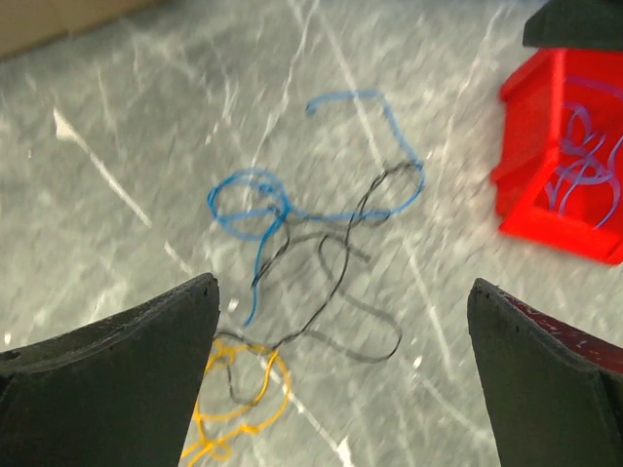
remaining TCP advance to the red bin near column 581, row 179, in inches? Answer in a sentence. In the gripper's forward direction, the gap from the tips to the red bin near column 581, row 179 measures 8.1 in.
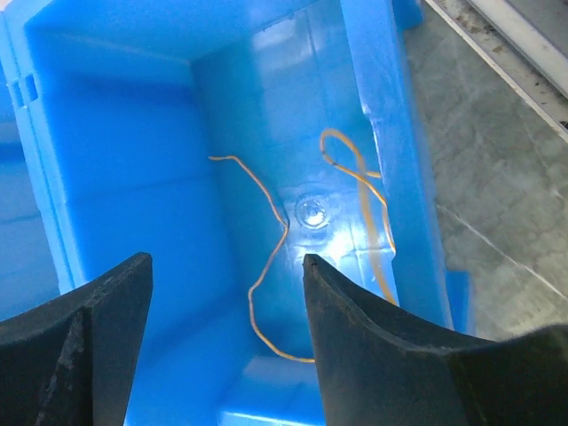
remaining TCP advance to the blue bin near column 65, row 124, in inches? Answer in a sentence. In the gripper's forward direction, the gap from the tips to the blue bin near column 65, row 124 measures 2.4 in.
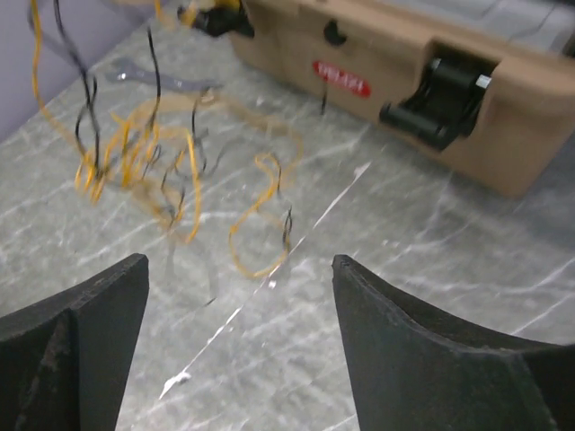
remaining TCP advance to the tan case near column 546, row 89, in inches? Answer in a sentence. In the gripper's forward direction, the gap from the tips to the tan case near column 546, row 89 measures 5.1 in.
